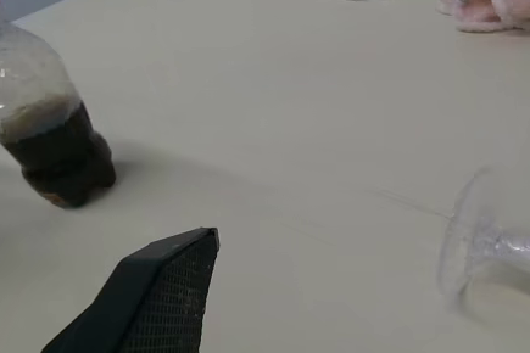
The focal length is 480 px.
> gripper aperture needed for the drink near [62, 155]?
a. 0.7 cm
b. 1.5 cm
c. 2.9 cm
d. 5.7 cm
d.
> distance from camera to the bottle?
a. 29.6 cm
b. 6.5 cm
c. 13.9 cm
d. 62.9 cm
a.
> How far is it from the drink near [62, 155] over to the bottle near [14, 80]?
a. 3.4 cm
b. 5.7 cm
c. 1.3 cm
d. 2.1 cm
b.
